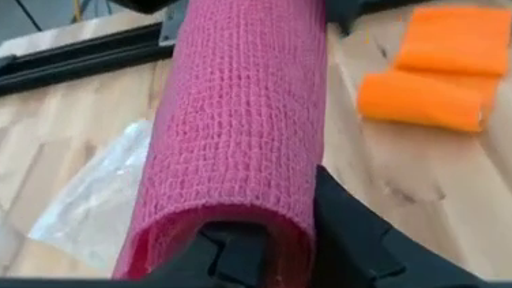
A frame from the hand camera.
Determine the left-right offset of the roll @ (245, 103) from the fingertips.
left 0.4 inches
